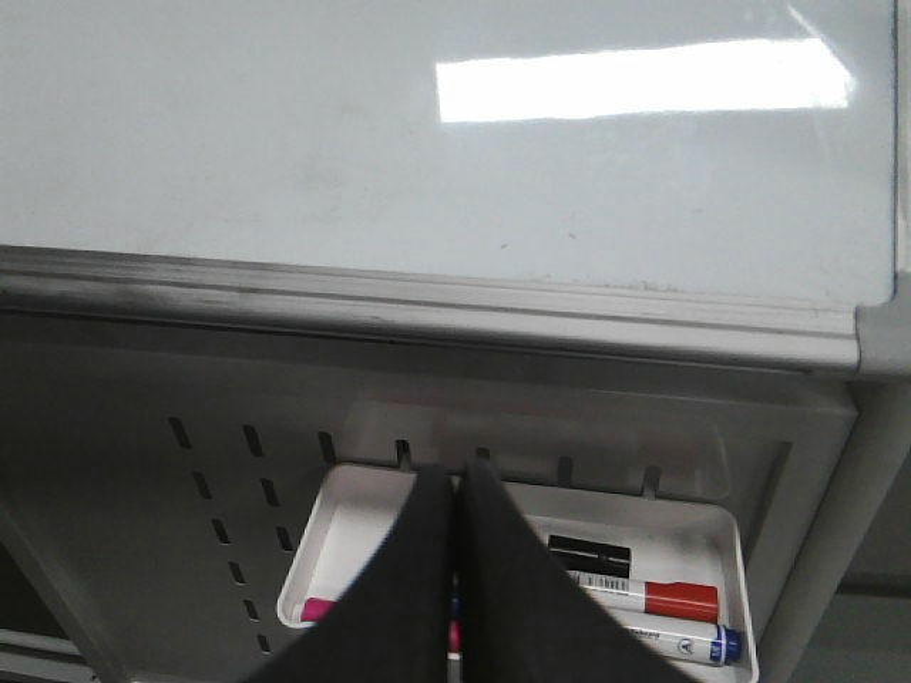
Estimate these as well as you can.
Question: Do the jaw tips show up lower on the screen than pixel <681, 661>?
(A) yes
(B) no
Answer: (B)

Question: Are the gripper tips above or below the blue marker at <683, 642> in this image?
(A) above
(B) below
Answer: (A)

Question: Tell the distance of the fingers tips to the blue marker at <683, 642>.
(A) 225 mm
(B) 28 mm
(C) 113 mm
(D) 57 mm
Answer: (A)

